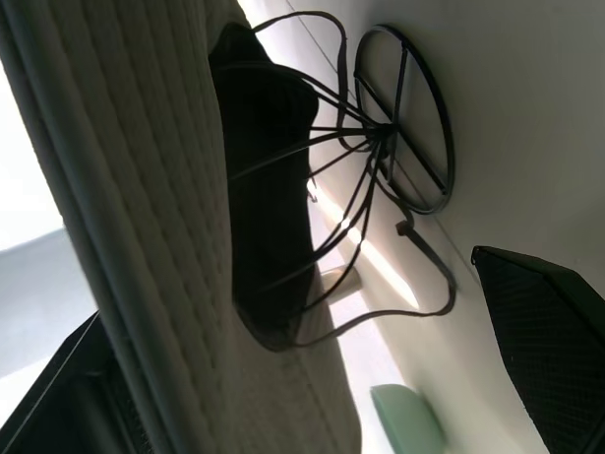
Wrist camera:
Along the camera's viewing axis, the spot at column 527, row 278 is 77 millimeters out.
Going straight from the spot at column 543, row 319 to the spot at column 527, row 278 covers 9 millimeters.
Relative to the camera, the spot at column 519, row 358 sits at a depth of 81 millimeters.
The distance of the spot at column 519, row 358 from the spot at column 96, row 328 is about 84 millimeters.
